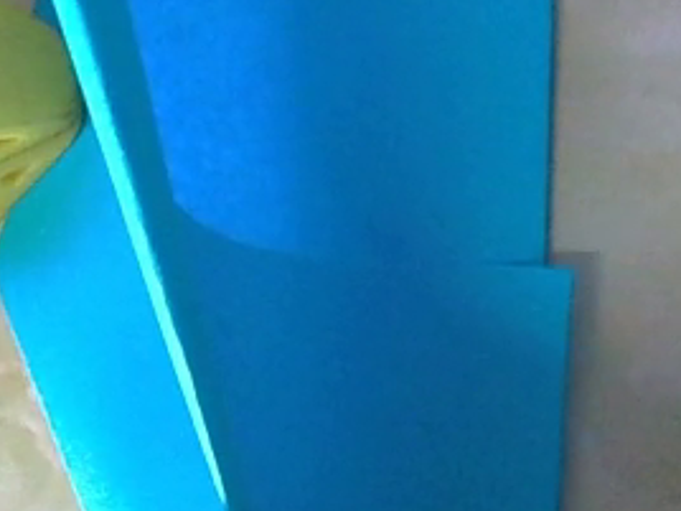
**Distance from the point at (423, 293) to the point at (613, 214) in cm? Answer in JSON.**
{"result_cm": 1.9}

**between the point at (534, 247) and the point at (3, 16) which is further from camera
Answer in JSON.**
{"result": "point at (3, 16)"}

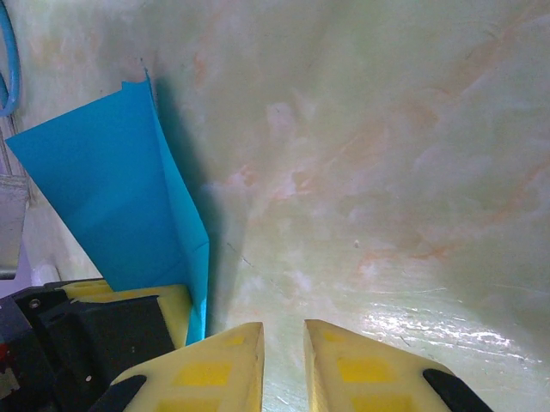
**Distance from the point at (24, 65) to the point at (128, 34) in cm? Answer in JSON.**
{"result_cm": 23.8}

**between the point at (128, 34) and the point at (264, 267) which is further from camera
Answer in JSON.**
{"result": "point at (128, 34)"}

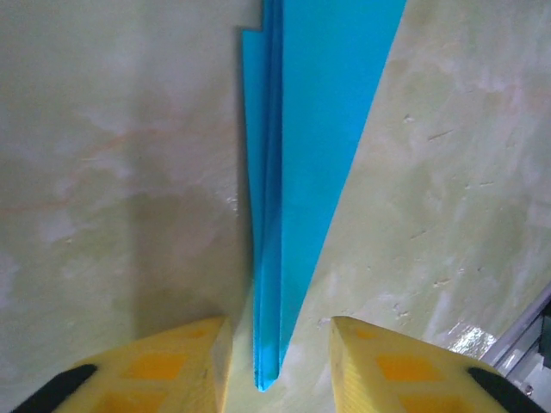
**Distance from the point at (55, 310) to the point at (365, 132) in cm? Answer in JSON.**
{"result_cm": 9.1}

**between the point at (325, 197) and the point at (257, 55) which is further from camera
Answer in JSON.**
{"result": "point at (325, 197)"}

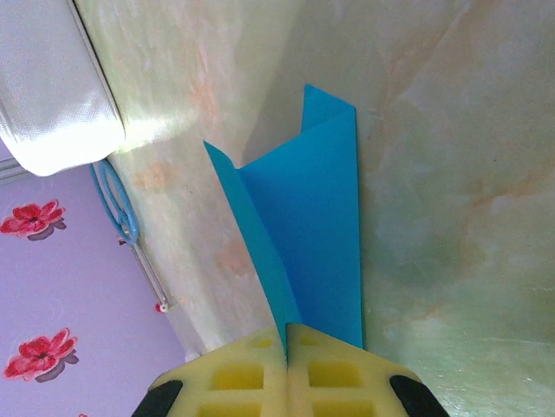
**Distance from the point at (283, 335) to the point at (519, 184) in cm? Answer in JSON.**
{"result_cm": 6.0}

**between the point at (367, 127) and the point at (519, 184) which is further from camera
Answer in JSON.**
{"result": "point at (367, 127)"}

